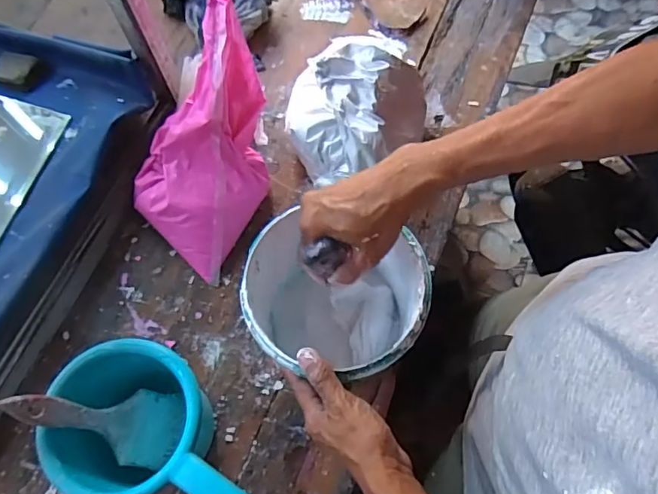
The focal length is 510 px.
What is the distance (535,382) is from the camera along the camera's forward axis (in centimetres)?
32.2

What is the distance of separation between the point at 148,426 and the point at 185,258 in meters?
0.20

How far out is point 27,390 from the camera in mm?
583

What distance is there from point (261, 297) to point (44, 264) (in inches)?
9.92

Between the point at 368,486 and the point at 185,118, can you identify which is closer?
the point at 368,486

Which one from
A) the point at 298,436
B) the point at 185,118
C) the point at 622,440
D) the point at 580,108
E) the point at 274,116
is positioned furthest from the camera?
the point at 274,116

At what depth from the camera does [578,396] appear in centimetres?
28.2

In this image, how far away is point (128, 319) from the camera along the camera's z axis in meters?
0.63

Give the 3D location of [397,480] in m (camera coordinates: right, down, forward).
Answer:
(0.050, 0.172, 0.362)

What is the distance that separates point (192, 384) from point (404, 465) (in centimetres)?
20.8

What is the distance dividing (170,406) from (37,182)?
34.0 cm

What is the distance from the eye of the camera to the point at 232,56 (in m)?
0.60

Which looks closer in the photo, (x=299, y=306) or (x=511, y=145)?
(x=511, y=145)

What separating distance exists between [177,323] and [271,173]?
234 mm

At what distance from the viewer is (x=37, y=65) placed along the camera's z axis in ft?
2.42

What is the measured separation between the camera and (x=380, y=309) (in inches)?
23.07

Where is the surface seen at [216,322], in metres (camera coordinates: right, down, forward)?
(-0.137, 0.094, 0.621)

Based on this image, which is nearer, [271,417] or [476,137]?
[476,137]

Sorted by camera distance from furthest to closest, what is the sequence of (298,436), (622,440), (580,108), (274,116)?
1. (274,116)
2. (298,436)
3. (580,108)
4. (622,440)

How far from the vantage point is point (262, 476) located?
54.5cm

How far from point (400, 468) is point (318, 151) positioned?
15.03 inches

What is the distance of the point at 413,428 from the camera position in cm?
119.3

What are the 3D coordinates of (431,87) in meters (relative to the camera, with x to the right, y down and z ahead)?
(0.143, -0.219, 0.739)
